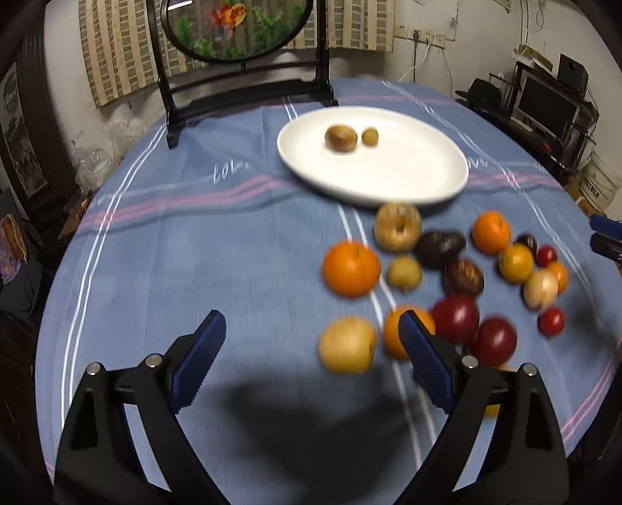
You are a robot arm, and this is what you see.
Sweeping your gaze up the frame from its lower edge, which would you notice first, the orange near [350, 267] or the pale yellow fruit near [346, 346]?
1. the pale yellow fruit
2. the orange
1.
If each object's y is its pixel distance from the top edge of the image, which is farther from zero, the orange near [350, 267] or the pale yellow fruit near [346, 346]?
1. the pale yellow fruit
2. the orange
1.
